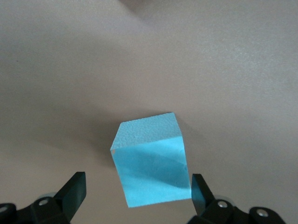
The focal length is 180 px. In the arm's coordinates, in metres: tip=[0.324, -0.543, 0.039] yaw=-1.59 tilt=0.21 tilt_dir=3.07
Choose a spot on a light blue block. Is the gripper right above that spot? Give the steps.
Light blue block: at (151, 161)
Where the gripper would land: (139, 182)
Gap right in the picture ≈ 0.012 m
Gap up in the picture ≈ 0.031 m
Picture right, in the arm's axes = (cos(yaw), sin(yaw)) = (cos(-1.59), sin(-1.59)) = (-0.019, -1.000)
Picture up, in the arm's axes = (-sin(yaw), cos(yaw)) = (1.000, -0.019)
Move = gap right × picture right + gap up × picture up = 0.012 × (-0.019, -1.000) + 0.031 × (1.000, -0.019) = (0.031, -0.013) m
Goal = tip + move = (0.324, -0.543) + (0.031, -0.013) = (0.355, -0.556) m
Distance to move = √(0.031² + (-0.013)²) = 0.034 m
Lined up (within 0.02 m)? 0.034 ≥ 0.02, so no
